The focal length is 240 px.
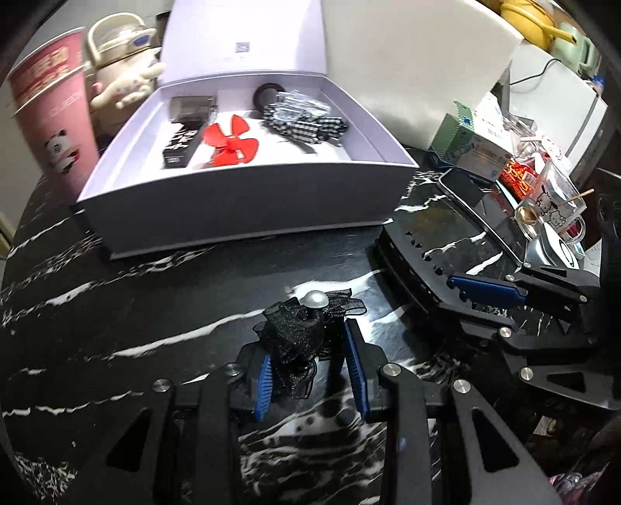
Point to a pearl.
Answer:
[316, 299]

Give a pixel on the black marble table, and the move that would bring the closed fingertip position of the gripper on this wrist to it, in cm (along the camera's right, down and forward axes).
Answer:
[155,311], offset (-9.4, -0.5, -0.9)

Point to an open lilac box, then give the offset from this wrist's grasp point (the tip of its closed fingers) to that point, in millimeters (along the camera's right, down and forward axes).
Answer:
(248, 194), offset (-34, -73, -2)

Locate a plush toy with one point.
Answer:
[127,89]

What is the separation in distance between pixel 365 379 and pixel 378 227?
0.442 feet

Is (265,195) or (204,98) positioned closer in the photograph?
(265,195)

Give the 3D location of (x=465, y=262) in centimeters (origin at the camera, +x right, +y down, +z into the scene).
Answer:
(14.1, -0.1, 18.2)

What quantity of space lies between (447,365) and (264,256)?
5.68 inches

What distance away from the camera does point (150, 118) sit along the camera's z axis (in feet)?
0.604

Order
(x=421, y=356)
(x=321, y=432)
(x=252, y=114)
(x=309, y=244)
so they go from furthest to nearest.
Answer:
(x=252, y=114) > (x=309, y=244) > (x=421, y=356) > (x=321, y=432)

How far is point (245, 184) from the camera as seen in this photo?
0.122 meters

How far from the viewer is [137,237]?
0.128 metres

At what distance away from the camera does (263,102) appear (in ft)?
0.811

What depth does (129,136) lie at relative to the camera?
14.4cm

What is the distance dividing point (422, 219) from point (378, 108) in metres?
0.171

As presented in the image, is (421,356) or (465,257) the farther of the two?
(465,257)

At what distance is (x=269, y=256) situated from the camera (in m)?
0.155

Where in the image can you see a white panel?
(407, 58)

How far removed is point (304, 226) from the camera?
0.546 ft

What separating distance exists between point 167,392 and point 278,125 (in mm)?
256

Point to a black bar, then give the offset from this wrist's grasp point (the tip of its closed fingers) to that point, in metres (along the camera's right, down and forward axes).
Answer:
(180, 146), offset (-0.118, -0.142, 0.046)

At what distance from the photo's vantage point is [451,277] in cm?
14.1

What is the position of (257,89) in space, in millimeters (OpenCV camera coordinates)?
(-63, -212, 231)
